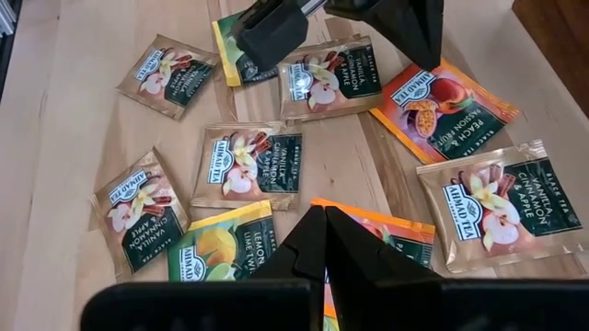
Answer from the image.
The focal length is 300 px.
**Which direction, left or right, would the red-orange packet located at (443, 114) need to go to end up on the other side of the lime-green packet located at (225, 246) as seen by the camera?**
left

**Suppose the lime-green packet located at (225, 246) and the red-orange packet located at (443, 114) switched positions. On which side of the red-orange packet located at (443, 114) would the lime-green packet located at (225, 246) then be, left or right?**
right

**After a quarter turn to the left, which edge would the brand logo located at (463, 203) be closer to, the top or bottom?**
top

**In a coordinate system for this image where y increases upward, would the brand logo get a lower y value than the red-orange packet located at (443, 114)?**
yes

